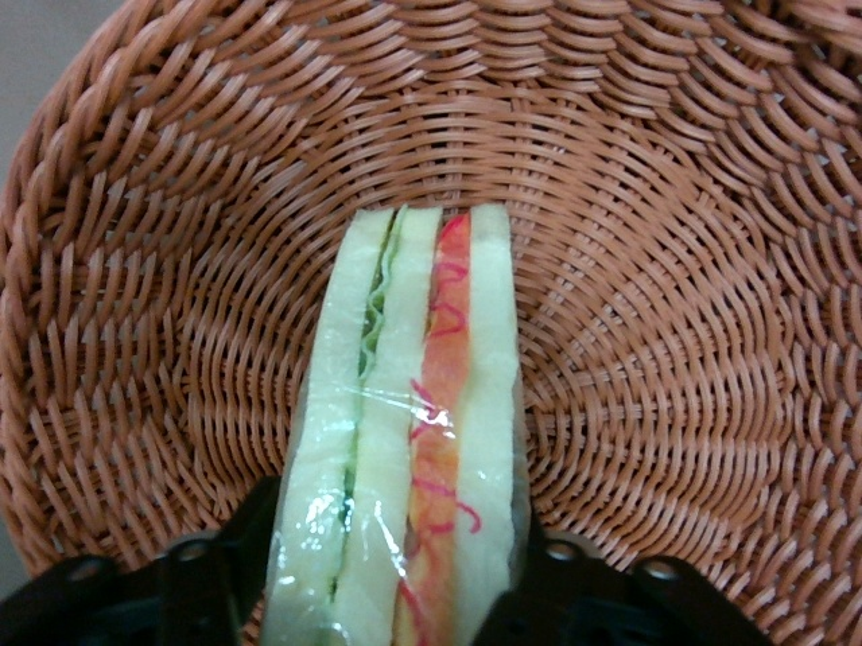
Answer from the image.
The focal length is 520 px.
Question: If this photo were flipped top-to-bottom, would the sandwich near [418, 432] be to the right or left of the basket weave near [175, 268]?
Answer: right

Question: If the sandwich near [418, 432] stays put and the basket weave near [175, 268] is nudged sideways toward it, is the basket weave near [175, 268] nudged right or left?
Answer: right

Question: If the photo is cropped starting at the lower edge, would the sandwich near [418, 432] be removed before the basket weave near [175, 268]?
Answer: yes

